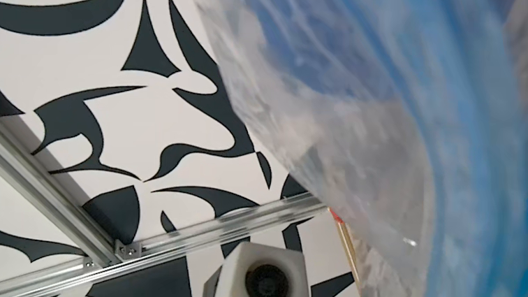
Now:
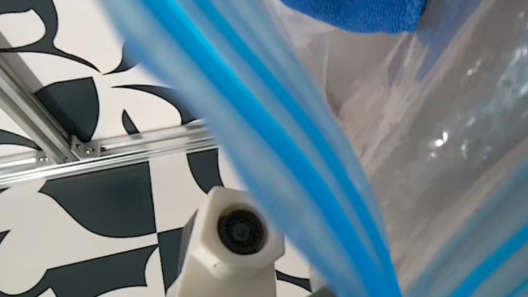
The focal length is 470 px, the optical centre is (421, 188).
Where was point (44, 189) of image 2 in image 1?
[90, 292]
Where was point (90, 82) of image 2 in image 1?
[132, 189]
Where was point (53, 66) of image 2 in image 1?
[99, 180]
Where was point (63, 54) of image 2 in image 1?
[108, 168]
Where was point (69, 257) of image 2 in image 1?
out of view
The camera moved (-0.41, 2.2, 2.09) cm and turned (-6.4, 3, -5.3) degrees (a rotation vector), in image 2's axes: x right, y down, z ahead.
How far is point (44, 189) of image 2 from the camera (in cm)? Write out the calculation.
In image 1: (90, 292)
Lens distortion: small, but non-square pixels can throw off triangulation
Estimated depth ≈ 75.8 cm
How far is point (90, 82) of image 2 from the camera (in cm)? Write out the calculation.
In image 1: (132, 189)
Lens distortion: small, but non-square pixels can throw off triangulation
Estimated depth ≈ 67.4 cm
